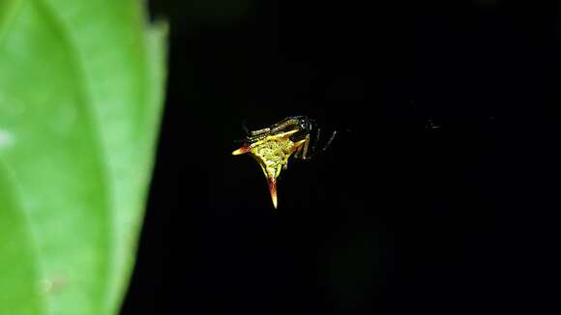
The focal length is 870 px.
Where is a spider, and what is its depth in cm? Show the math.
Pixel: (282, 146)
Edges: (234, 155), (336, 131)
Apparent size = sqrt((336 - 234)**2 + (155 - 131)**2) = 105 px
Real size ~ 1.3 cm
Depth = focal length * real size / apparent size = 870 * 1.3 / 105 = 10.8 cm
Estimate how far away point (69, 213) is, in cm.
7.4
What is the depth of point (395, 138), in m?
0.127
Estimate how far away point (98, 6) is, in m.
0.072
